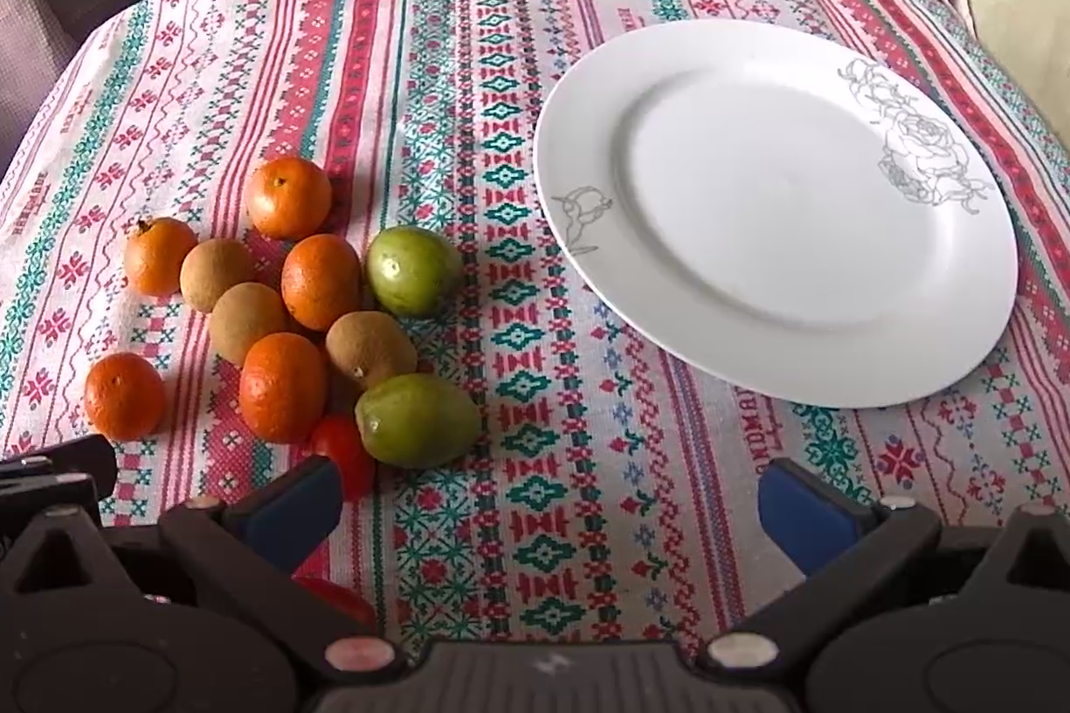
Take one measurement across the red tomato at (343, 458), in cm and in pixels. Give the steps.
Physical size ≈ 2.6 cm
Endpoints: (324, 417), (362, 497)
Size in pixels = √((362 − 324)² + (497 − 417)²) = 89 px
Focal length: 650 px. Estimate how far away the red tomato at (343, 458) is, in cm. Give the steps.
Distance from the camera = focal length × physical size / size in pixels = 650 × 2.6 / 89 = 19.0 cm
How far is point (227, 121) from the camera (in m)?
0.278
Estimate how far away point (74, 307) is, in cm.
22.0
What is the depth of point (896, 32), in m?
0.317
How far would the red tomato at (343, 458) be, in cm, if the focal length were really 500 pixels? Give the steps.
Distance from the camera = focal length × physical size / size in pixels = 500 × 2.6 / 89 = 14.6 cm
